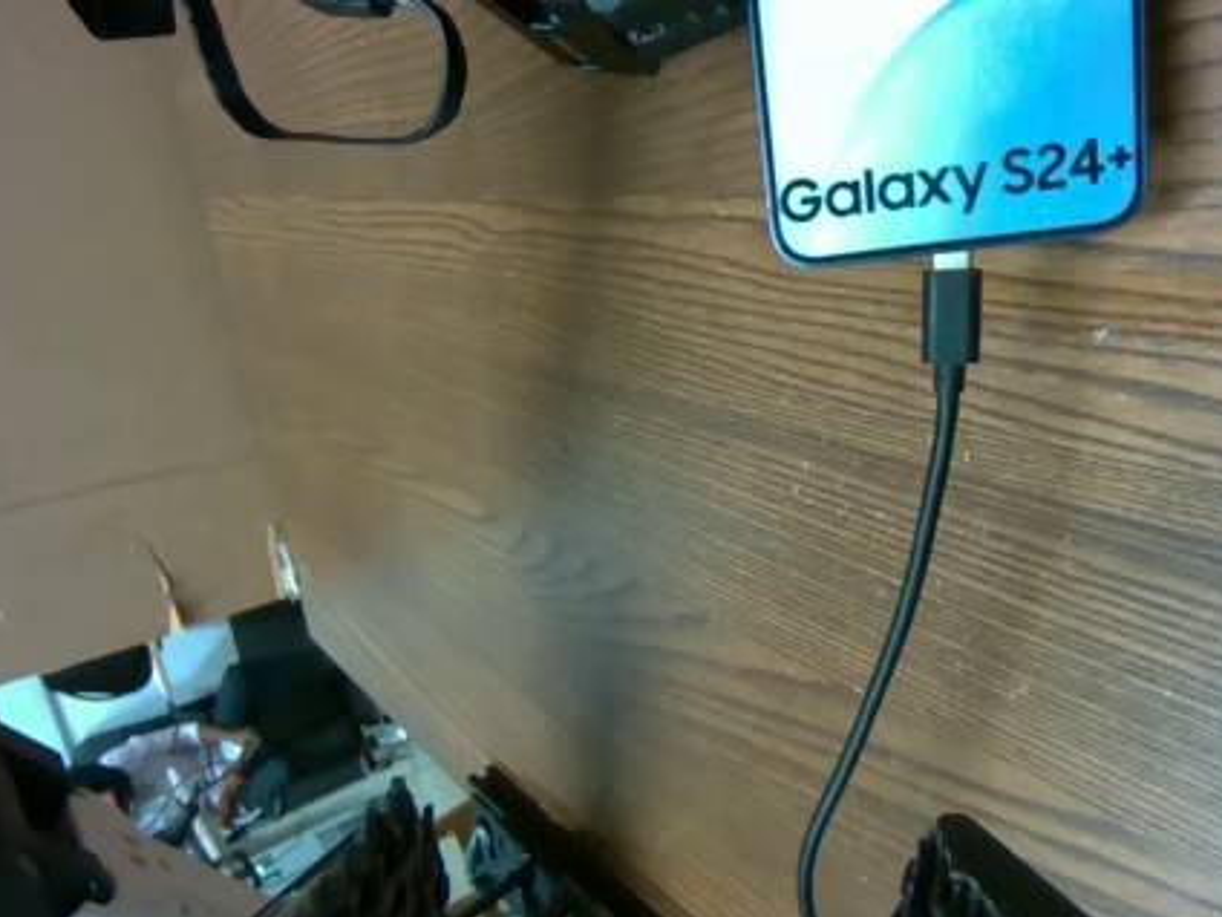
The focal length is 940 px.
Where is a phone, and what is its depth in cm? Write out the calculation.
Location: (952, 105)
Opposite edges: (765, 132), (1145, 132)
Size in pixels = 1145 - 765 = 380 px
Physical size ≈ 7.6 cm
Depth = focal length * physical size / size in pixels = 940 * 7.6 / 380 = 18.8 cm
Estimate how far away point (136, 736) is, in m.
3.296
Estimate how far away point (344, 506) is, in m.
0.729
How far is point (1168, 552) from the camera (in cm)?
22.5
